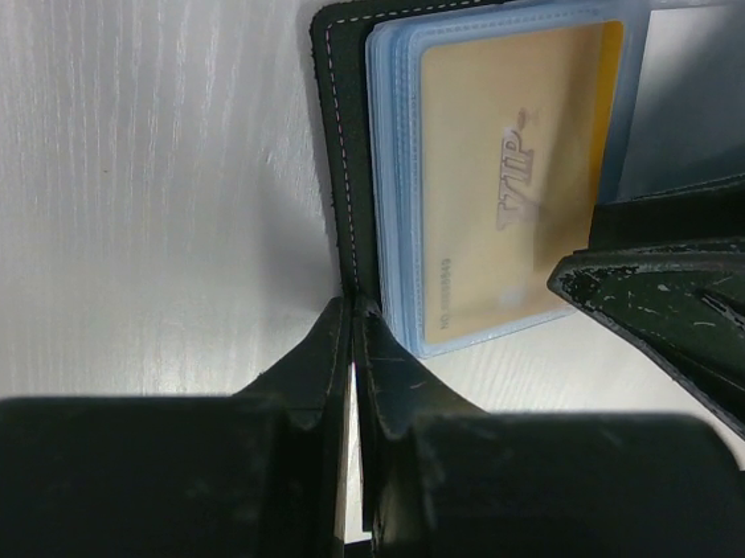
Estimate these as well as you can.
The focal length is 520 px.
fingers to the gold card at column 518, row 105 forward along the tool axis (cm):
2.6
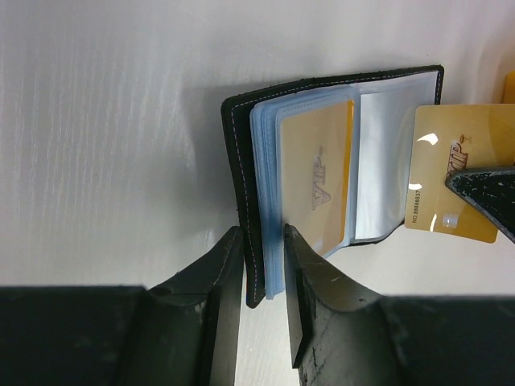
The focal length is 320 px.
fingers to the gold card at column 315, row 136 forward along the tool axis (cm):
3.8
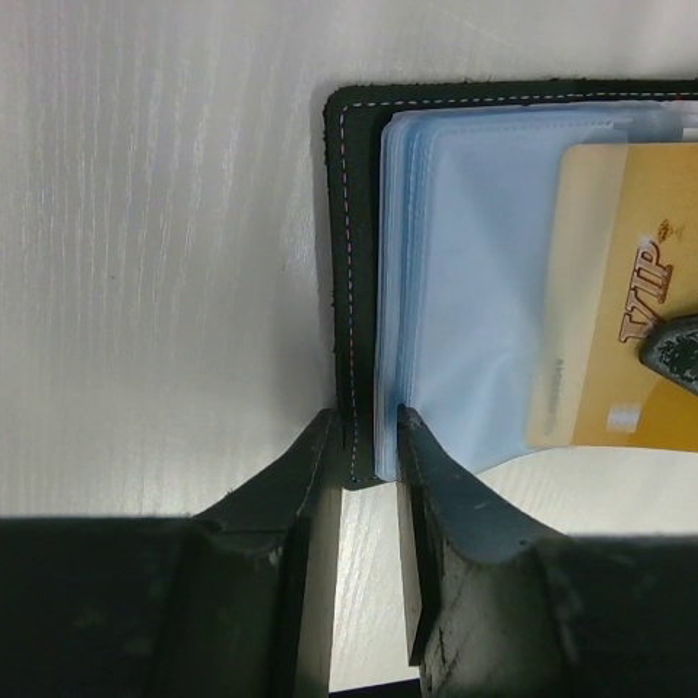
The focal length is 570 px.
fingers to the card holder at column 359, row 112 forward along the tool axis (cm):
2.9
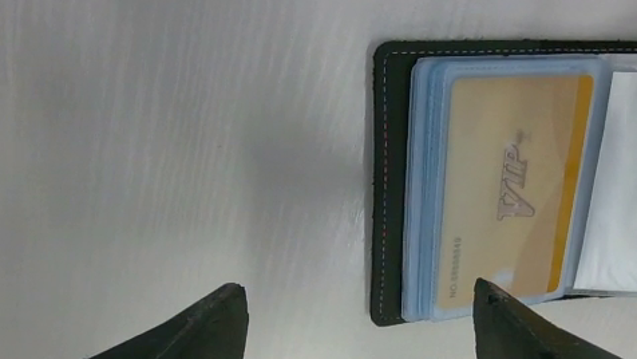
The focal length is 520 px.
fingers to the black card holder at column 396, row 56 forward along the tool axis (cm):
6.5
